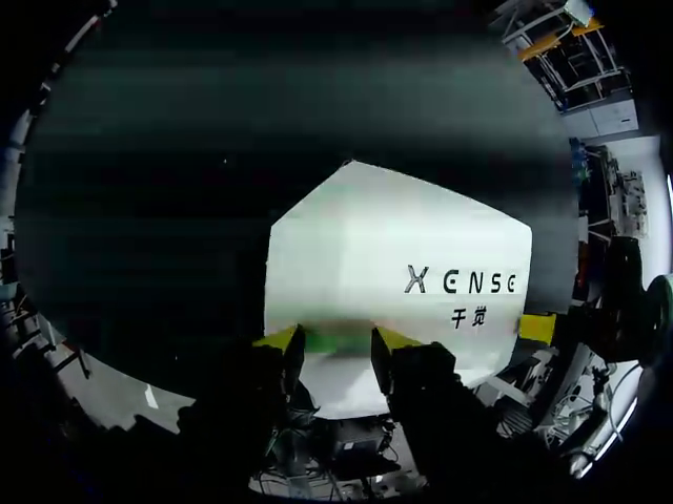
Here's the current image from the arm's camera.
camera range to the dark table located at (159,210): 11.6 cm
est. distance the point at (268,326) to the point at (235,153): 11.2 cm
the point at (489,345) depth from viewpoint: 14.3 cm
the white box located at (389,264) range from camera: 11.4 cm
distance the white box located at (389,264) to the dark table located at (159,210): 15.5 cm
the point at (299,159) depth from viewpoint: 14.1 cm
